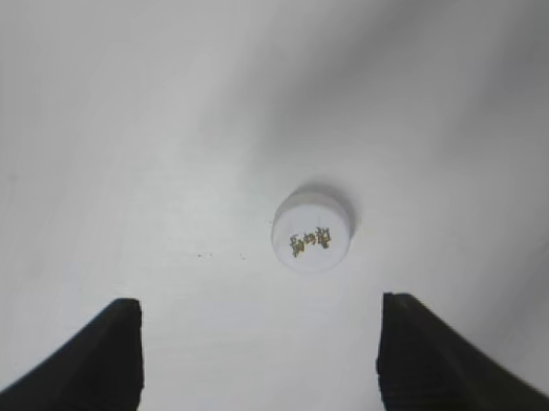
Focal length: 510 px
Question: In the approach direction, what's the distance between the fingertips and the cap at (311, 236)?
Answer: 0.050 meters

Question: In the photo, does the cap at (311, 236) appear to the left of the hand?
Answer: no

